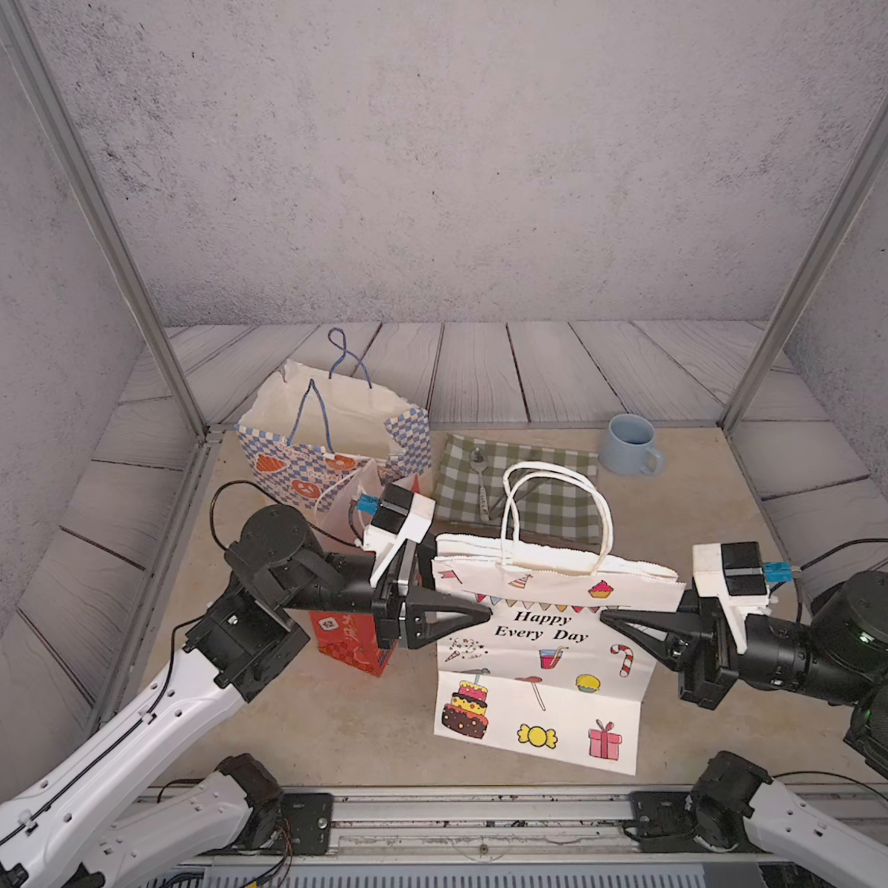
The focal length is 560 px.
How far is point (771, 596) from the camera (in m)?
0.43
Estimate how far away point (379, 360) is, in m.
1.15
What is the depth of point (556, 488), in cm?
111.7
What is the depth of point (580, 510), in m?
1.08
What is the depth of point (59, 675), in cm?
80.9
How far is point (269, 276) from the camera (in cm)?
100.9
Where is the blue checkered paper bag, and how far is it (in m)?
(301, 428), 0.851 m
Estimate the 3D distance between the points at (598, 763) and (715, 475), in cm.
77.4
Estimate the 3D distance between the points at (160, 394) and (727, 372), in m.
1.17
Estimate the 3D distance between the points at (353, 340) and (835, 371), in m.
0.86
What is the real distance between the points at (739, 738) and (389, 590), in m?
0.66
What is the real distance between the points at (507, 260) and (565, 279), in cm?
11.6
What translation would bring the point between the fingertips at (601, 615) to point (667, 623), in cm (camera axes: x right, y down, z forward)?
4.3, -0.3, -3.8
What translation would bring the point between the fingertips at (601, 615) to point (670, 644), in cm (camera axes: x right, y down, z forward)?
5.4, 2.0, -2.0
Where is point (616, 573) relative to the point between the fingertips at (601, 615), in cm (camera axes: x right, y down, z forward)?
-0.1, -4.6, -4.4
